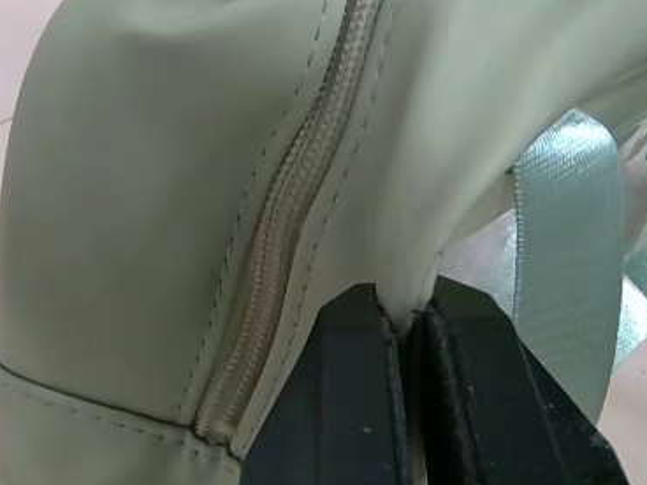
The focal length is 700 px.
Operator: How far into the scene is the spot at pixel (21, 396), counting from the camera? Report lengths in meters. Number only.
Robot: 0.132
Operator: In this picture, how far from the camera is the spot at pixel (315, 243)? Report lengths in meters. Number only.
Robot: 0.110
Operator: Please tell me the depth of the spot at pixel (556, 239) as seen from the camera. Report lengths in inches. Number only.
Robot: 4.5
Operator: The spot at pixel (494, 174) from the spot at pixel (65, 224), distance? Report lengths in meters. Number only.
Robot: 0.071
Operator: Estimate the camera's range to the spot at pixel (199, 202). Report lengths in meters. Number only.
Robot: 0.114
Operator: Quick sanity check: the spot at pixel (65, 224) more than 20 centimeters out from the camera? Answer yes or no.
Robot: no
